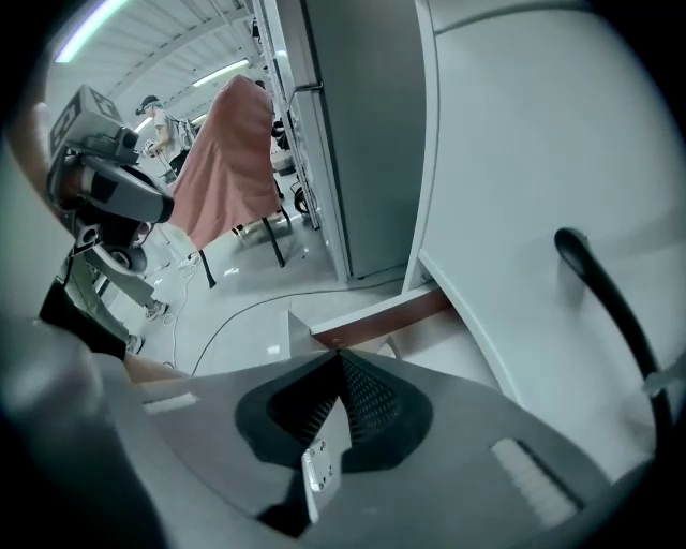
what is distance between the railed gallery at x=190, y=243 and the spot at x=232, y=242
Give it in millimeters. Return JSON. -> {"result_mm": null}
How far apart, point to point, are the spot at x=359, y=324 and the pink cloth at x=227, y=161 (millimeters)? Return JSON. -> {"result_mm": 753}
